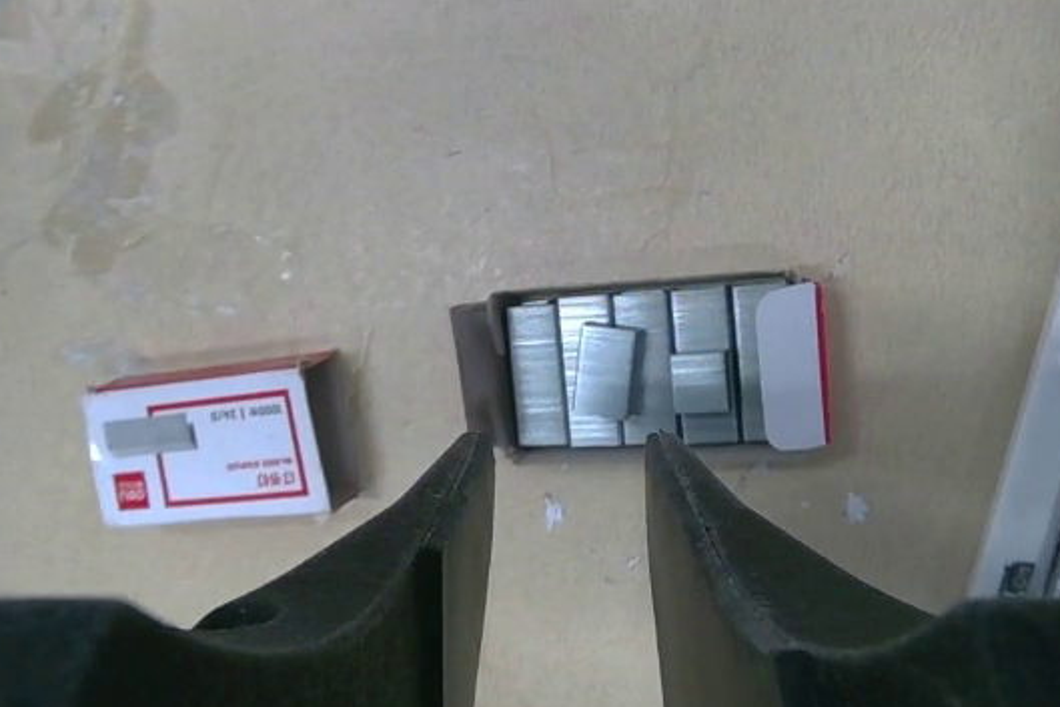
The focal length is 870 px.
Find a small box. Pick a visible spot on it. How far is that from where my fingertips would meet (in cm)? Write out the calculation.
Where the fingertips would meet: pixel (567, 452), depth ≈ 15.0 cm
Small box: pixel (221, 443), depth ≈ 21.7 cm
Forward = object depth - fingertip depth = 21.7 - 15.0 = 6.7 cm
Right of the fingertips ≈ -8.7 cm
Down from the fingertips ≈ 0.5 cm
Total distance = sqrt(forward^2 + right^2 + down^2) = sqrt(6.7^2 + (-8.7)^2 + 0.5^2) = 11.0 cm
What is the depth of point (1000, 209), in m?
0.180
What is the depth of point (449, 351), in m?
0.215
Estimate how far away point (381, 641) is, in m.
0.065
